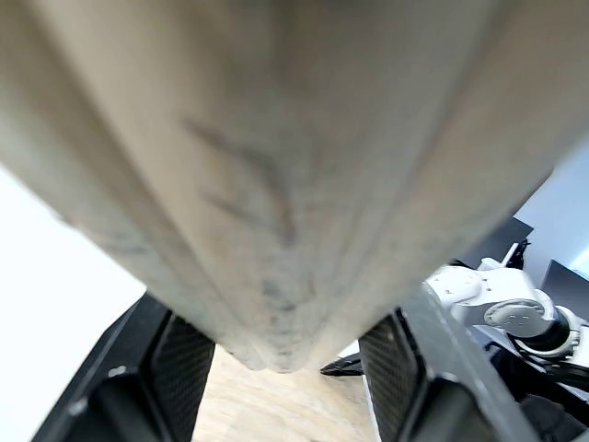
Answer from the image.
What's the 3D distance the point at (x=270, y=128) to the point at (x=372, y=322) in cm? Answer: 5.4 cm
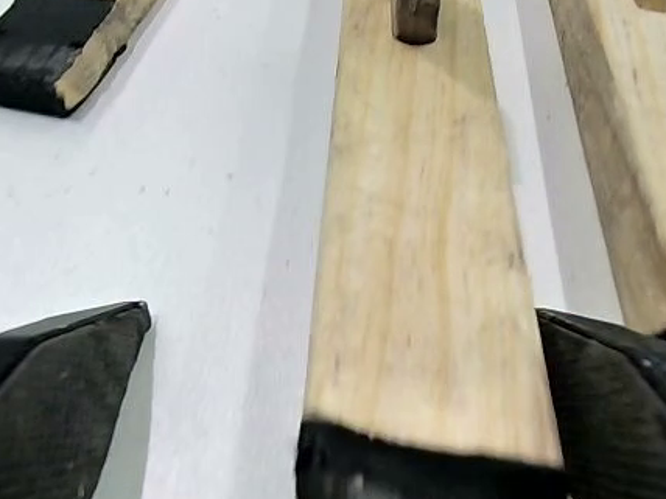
What's the 3D distance the point at (x=28, y=6) to the point at (x=658, y=344) in cm? Answer: 17.2 cm
